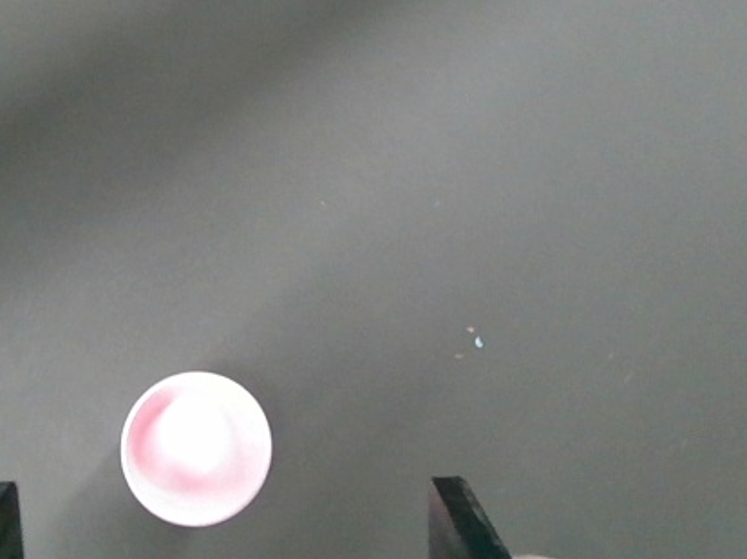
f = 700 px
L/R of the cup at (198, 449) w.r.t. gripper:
left
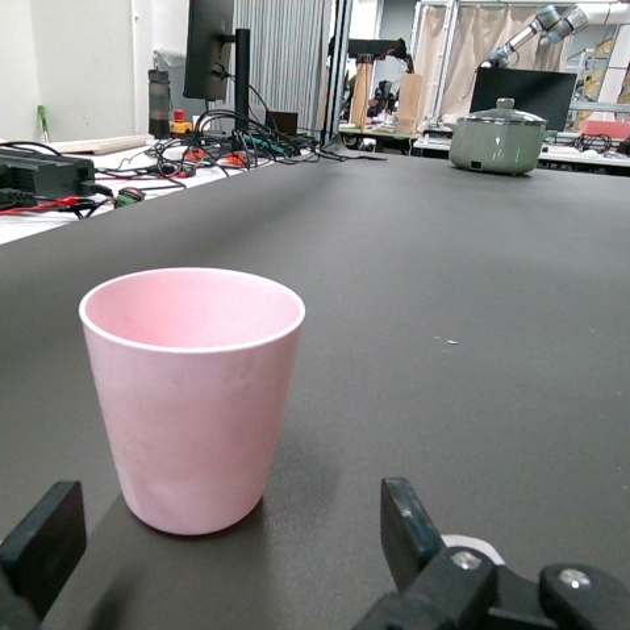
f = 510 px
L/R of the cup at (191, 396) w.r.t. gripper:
left
